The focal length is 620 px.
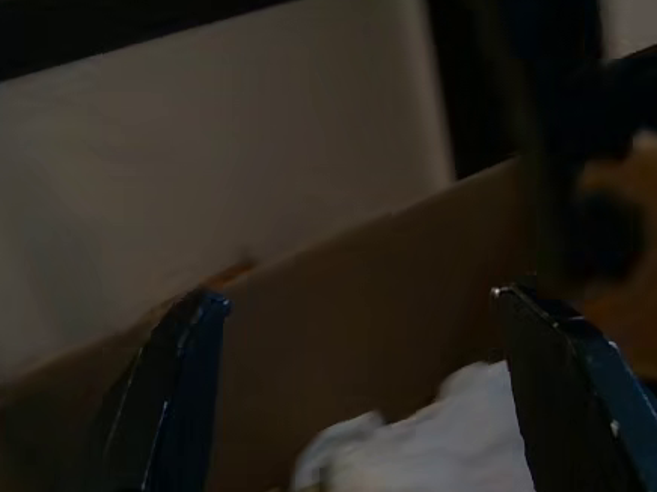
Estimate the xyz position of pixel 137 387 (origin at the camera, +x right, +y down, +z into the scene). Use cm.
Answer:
(-2.4, 1.8, 7.8)

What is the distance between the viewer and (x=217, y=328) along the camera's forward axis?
0.10 metres

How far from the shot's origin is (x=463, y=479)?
33.5cm

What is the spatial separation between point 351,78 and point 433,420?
0.52 metres

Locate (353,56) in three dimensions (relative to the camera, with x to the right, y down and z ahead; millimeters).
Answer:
(31, -240, 771)

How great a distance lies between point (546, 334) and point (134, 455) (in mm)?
59

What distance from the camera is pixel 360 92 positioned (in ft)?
2.59

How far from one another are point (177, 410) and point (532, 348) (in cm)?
5.4

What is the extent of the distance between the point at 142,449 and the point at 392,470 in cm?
29.7

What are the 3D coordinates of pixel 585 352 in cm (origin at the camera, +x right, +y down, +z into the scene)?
(3.3, 1.4, 8.1)

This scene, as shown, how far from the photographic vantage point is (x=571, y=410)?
3.20 inches

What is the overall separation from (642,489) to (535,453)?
26 mm

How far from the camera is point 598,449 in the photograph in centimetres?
7.4

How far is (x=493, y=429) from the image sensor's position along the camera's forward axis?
0.35m

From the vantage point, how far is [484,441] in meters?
0.35

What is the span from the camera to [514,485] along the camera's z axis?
0.33 m

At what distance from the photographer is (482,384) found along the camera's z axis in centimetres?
37.8
